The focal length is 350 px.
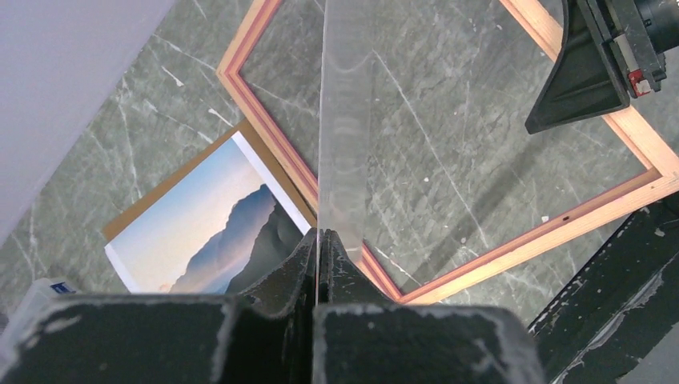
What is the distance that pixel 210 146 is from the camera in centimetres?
52.8

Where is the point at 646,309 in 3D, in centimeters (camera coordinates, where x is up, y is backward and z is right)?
(-14.2, -42.2, 38.0)

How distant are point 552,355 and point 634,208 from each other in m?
0.243

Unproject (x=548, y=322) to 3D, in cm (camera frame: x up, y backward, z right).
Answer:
(-16.7, -44.4, 27.2)

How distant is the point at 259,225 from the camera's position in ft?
1.671

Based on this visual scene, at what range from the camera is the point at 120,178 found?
55.4cm

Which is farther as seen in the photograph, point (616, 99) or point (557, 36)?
point (557, 36)

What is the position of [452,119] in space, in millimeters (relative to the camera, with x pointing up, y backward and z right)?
(102, -470, 156)

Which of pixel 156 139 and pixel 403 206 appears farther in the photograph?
pixel 156 139

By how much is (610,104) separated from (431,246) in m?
0.263

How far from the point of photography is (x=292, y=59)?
0.510 m

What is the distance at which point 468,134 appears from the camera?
46.5 centimetres

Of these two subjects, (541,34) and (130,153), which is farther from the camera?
(130,153)

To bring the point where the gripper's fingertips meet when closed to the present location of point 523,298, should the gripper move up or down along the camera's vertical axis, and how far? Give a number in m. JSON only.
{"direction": "down", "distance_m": 0.120}

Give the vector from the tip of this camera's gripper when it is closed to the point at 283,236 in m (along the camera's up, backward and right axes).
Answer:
(-0.044, -0.354, -0.075)

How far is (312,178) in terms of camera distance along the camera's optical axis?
489mm

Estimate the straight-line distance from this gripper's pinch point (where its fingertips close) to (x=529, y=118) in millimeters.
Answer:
262

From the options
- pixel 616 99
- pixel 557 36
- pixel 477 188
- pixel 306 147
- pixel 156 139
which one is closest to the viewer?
pixel 616 99

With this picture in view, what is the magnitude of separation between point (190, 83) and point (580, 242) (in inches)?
23.59

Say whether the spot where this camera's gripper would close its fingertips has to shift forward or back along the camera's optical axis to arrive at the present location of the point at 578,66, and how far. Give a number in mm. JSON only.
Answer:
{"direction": "forward", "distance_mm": 121}

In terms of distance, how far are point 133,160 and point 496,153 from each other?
21.53 inches

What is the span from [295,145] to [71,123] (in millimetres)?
367

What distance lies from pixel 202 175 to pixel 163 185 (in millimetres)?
69

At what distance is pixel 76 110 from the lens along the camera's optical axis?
0.538m

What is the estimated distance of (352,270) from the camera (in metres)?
0.096

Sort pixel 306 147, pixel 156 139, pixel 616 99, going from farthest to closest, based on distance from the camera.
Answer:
1. pixel 156 139
2. pixel 306 147
3. pixel 616 99

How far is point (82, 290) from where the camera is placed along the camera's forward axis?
1.840 ft
